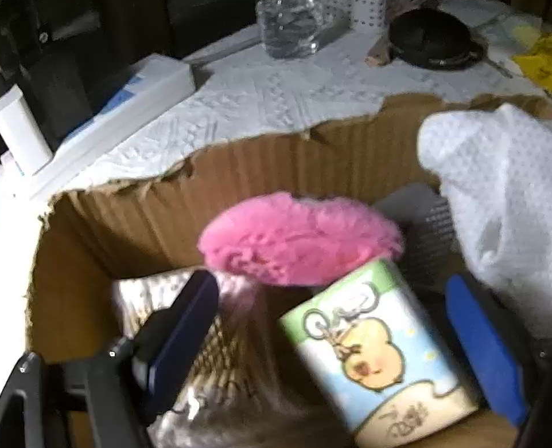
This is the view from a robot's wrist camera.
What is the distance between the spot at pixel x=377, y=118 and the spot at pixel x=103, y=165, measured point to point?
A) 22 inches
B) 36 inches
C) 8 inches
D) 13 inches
C
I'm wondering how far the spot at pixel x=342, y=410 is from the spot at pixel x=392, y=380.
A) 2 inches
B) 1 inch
B
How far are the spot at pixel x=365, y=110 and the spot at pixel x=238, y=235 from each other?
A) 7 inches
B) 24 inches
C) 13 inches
A
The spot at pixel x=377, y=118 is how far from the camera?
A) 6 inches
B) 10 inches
A
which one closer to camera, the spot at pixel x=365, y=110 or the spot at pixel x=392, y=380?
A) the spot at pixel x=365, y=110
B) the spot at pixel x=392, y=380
B
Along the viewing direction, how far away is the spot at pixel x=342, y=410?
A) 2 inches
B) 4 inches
B
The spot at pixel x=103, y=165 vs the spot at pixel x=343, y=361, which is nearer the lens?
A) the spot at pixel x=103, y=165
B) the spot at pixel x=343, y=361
B
